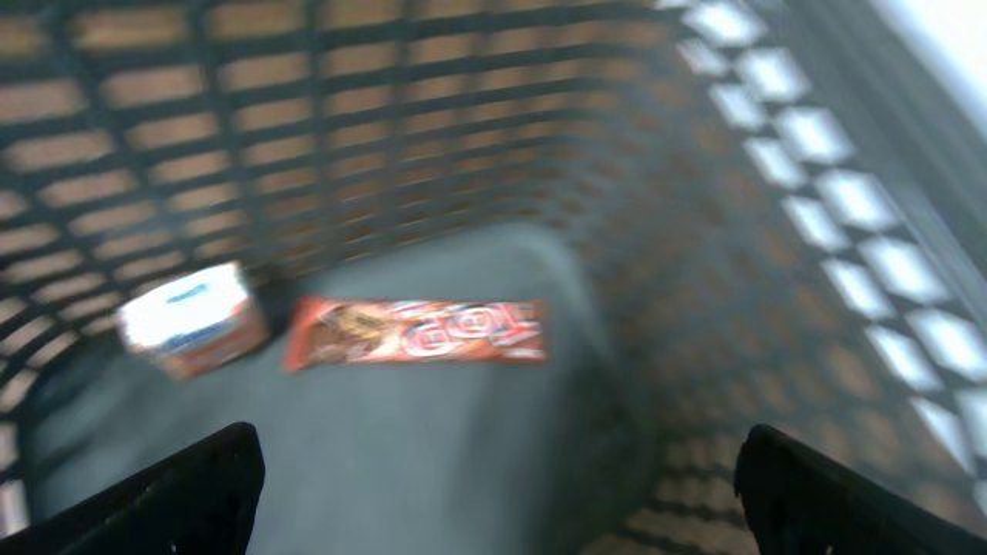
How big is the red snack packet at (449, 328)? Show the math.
Real size ≈ 17.3 cm
Edge pixels: (292, 334), (540, 326)
Size in pixels = √((540 - 292)² + (334 - 326)²) = 248 px
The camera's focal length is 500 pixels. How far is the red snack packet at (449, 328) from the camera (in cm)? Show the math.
Distance from the camera = focal length · real size / size in pixels = 500 · 17.3 / 248 = 34.9 cm
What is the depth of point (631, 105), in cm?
29.5
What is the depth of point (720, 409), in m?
0.314
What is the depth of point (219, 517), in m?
0.086
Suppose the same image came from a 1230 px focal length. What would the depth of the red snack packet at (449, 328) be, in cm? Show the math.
Distance from the camera = focal length · real size / size in pixels = 1230 · 17.3 / 248 = 85.8 cm
